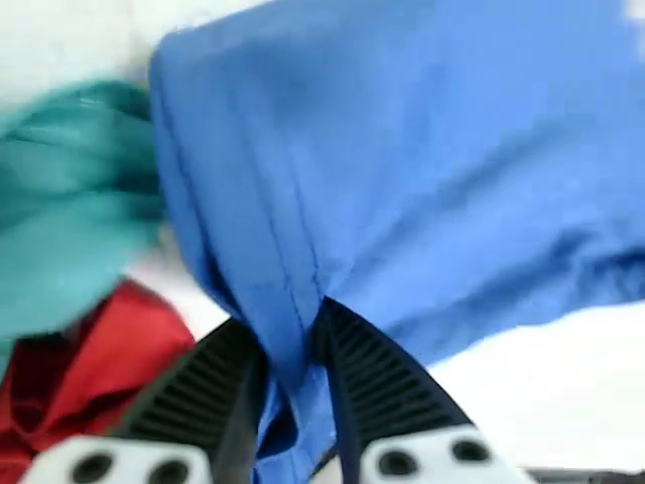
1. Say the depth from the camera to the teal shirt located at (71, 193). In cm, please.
Approximately 14.1 cm.
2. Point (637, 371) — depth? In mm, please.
Around 240 mm.
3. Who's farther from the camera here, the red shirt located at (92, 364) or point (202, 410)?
That would be the red shirt located at (92, 364).
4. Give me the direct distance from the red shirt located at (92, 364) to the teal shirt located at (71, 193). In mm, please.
About 67 mm apart.
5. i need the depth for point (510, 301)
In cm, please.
Depth: 18.8 cm.
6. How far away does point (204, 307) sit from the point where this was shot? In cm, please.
Its depth is about 19.0 cm.
